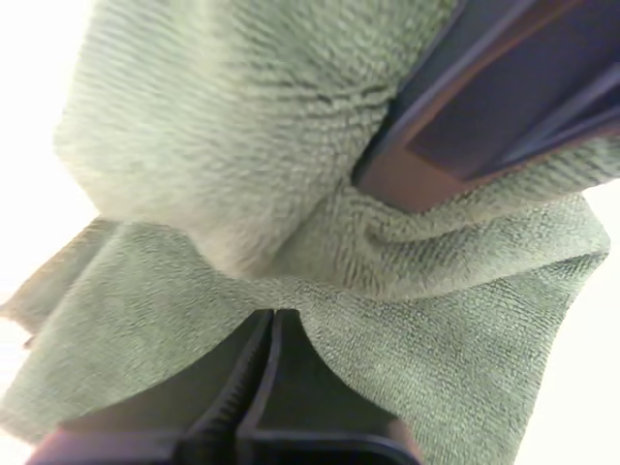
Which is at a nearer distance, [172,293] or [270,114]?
[270,114]

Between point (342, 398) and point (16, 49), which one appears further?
point (16, 49)

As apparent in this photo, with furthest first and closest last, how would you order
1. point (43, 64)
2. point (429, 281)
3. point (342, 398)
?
point (43, 64) → point (429, 281) → point (342, 398)

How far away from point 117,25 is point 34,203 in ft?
0.46

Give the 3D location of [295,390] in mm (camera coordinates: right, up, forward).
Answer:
(-4, -28, 66)

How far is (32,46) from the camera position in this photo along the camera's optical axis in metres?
0.20

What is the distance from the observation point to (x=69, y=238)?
6.90 inches

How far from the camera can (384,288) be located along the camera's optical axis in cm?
12.1

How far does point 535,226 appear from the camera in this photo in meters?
0.13

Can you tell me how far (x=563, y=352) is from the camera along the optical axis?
0.580 feet

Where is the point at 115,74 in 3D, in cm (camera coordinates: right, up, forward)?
(-4.5, 3.5, 8.3)

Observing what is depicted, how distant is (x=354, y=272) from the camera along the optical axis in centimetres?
11.8

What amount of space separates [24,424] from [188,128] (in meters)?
0.14

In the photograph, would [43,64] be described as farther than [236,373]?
Yes

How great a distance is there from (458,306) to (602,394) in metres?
0.09

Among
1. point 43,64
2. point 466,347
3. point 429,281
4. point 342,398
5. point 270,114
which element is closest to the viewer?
point 342,398

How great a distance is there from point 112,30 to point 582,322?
8.63 inches

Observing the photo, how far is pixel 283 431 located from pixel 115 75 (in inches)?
3.17

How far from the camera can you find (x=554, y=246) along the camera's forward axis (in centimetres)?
13.3

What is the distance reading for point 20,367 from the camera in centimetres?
15.0

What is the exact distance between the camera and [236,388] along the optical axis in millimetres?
68

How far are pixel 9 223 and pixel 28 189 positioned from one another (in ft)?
0.06

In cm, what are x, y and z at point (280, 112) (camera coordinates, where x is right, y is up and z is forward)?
(-0.8, 2.6, 8.4)
